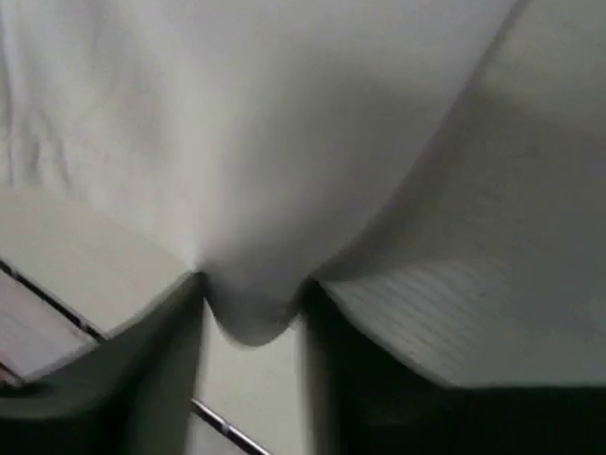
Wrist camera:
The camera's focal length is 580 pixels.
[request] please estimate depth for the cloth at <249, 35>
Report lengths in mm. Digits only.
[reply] 106
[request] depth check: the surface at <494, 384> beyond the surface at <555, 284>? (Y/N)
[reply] Y.
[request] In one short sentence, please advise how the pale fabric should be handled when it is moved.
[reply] Keep a gentle but secure pinch on the fabric and move it slowly so that it does not slip or snag.
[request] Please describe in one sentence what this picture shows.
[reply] The picture is a dim, close view of two dark, blurred gripper fingers pinching a whitish-grey cloth above a pale surface, with thin dark lines visible at the lower left.
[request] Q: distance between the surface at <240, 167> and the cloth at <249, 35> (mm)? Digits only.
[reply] 36
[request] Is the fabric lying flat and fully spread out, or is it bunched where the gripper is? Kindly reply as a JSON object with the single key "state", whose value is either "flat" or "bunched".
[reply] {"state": "bunched"}
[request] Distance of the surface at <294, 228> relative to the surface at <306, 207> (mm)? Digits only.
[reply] 9
